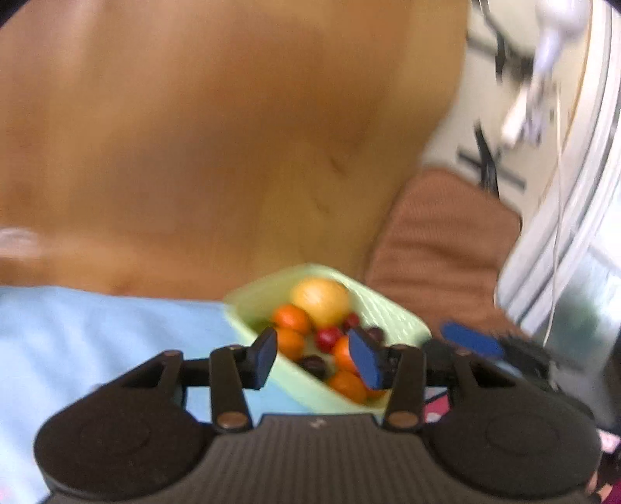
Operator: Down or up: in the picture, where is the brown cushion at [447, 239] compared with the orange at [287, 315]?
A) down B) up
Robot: B) up
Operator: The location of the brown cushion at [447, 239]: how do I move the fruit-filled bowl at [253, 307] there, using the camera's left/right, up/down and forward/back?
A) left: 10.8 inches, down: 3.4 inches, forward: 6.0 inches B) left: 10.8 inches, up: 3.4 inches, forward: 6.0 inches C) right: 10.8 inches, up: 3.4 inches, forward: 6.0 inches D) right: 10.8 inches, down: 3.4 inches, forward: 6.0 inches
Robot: C) right: 10.8 inches, up: 3.4 inches, forward: 6.0 inches
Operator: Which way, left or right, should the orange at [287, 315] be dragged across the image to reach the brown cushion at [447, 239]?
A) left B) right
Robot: B) right
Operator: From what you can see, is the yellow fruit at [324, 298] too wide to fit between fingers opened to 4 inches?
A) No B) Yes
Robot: A) No
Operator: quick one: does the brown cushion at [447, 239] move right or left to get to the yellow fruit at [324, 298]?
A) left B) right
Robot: A) left
